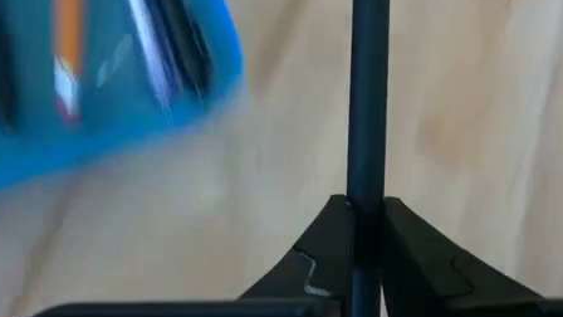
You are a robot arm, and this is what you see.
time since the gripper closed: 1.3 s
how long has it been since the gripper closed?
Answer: it's been 1.3 s since the gripper closed.
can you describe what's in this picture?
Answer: a black gripper is around a long dark rod above a light wood-look surface, with a blurry blue container of pens or pencils at the upper left.
Tell me the distance from the viewpoint to the dark pen @ x=370, y=77.
Answer: That's 0.093m.
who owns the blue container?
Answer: can't tell from the photo
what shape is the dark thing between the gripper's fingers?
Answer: long, thin and straight
